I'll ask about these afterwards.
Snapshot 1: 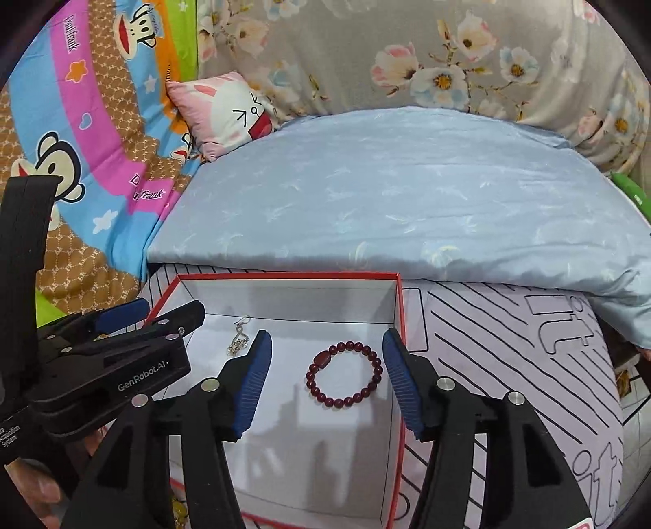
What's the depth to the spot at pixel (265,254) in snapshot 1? ~29.2 centimeters
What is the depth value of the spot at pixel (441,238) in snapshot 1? ~25.9 centimeters
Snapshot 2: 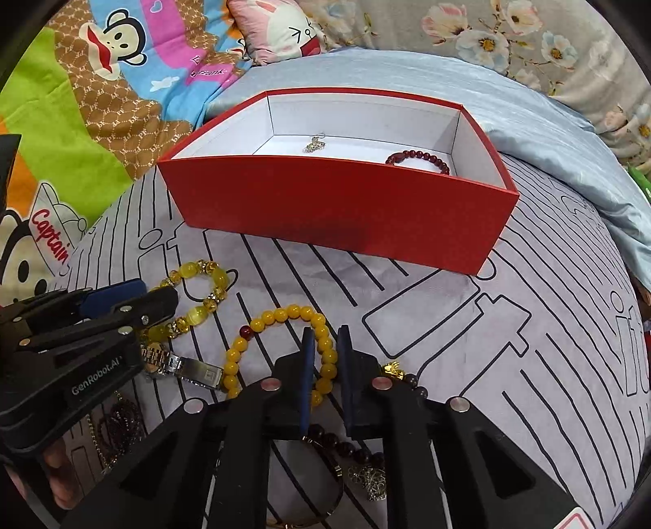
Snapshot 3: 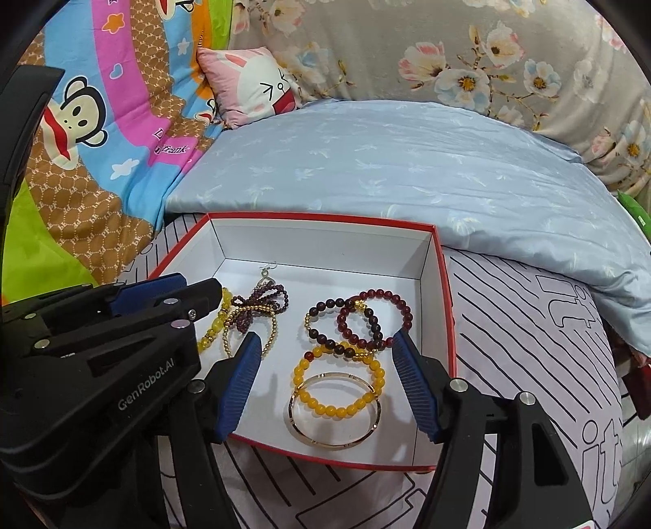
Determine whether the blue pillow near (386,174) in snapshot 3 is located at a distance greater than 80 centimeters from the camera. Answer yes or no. no
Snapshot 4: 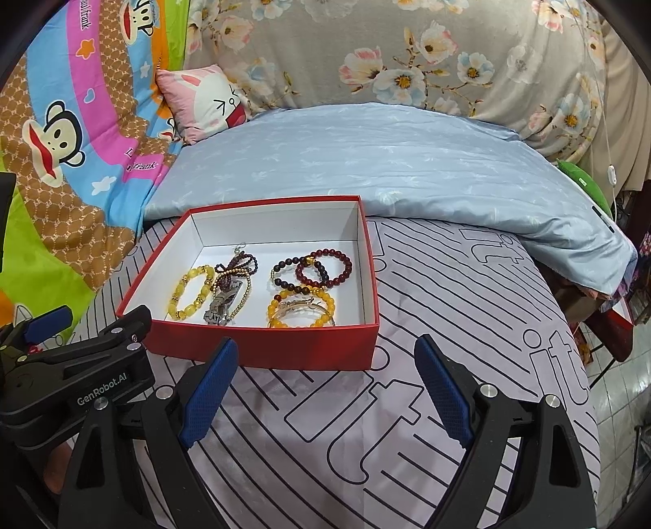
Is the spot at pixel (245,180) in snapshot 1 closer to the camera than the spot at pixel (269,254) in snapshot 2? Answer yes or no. no
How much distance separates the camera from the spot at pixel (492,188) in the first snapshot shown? ~34.0 centimeters
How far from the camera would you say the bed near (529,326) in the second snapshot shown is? ~11.9 centimeters
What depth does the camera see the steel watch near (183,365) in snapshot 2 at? ~11.3 centimeters
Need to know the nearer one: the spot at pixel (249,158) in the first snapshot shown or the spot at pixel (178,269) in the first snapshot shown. the spot at pixel (178,269) in the first snapshot shown
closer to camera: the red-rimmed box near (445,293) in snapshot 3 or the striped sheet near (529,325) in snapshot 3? the red-rimmed box
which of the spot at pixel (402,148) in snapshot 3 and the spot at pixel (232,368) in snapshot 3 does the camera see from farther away the spot at pixel (402,148) in snapshot 3
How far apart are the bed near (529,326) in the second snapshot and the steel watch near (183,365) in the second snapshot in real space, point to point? ~20.5 centimeters
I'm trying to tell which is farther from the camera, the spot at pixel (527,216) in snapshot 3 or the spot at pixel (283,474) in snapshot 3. the spot at pixel (527,216) in snapshot 3
